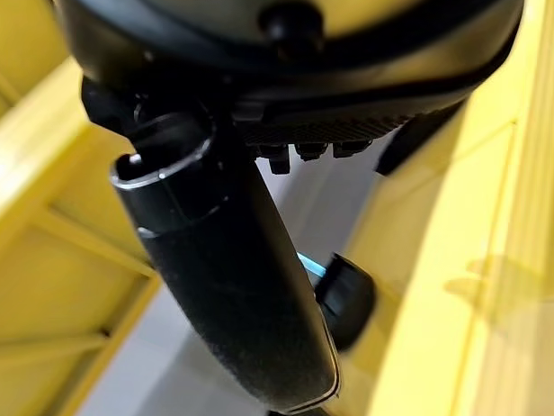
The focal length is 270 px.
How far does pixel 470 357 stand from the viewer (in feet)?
0.639

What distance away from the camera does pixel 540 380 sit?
0.195 metres

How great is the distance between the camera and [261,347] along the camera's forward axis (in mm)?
65

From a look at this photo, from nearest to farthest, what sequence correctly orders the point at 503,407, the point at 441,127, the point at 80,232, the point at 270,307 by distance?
the point at 270,307, the point at 503,407, the point at 80,232, the point at 441,127

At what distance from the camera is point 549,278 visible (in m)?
0.225

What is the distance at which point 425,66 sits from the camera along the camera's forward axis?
0.051m

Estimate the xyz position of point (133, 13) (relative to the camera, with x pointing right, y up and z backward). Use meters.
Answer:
(-0.020, 0.027, -0.039)

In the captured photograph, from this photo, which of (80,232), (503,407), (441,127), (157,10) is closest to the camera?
(157,10)

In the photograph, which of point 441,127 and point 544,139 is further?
point 441,127

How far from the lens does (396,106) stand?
5.9 centimetres

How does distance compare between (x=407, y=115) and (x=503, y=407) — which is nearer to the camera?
(x=407, y=115)

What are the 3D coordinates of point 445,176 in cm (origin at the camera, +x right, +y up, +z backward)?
(23.0, 4.3, -37.5)

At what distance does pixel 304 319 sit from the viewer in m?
0.066

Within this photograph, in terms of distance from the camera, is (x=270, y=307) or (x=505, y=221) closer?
(x=270, y=307)

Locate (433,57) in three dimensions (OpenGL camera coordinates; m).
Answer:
(0.028, 0.027, -0.050)

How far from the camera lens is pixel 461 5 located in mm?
46

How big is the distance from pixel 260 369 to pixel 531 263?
26.7cm

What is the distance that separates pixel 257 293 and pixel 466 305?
238mm

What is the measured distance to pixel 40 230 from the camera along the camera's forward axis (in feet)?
0.751

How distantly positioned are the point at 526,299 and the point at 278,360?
9.72 inches

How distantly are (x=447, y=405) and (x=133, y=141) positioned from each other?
0.254 meters

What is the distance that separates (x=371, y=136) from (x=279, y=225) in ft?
0.128

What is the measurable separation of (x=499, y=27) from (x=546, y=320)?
0.881 ft
